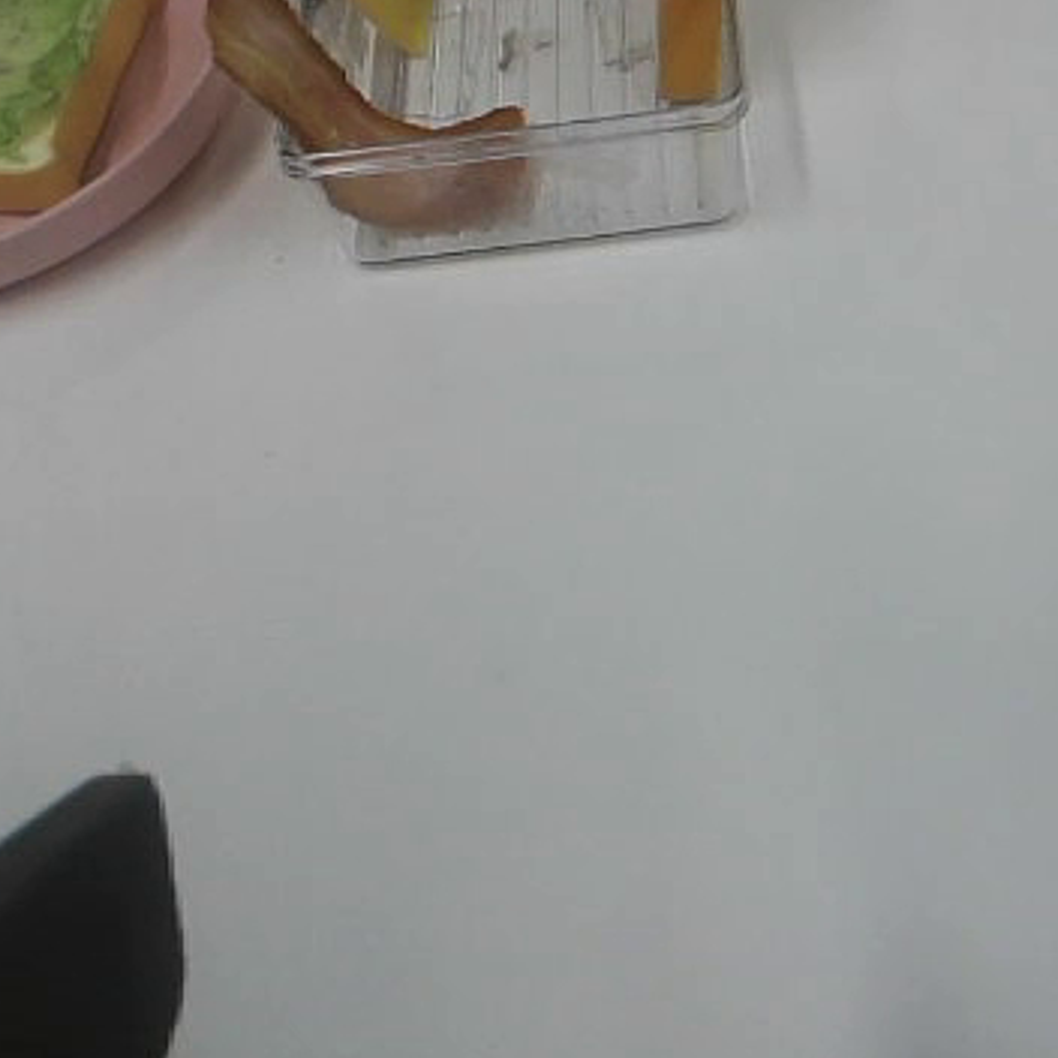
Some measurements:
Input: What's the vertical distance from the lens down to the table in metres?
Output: 0.326
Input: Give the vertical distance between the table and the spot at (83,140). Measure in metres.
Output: 0.018
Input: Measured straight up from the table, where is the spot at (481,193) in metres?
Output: 0.025
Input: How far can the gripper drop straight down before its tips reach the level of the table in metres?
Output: 0.210
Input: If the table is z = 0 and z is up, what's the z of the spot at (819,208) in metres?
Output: 0.000
